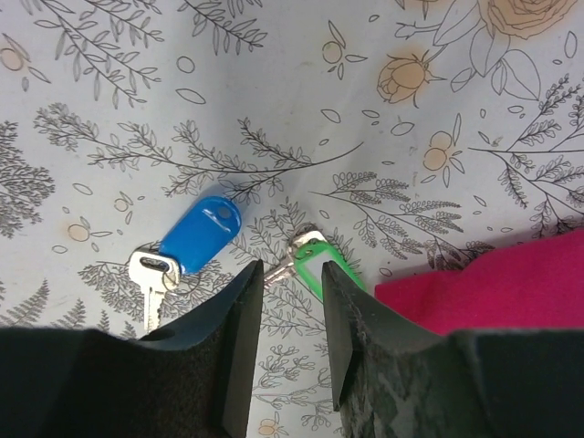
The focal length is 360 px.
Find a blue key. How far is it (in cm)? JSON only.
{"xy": [210, 225], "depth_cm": 15.7}
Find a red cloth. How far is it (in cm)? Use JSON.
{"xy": [527, 285], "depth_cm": 16.8}
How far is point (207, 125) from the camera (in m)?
0.144
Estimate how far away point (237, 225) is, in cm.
15.8
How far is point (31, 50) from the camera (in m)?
0.127
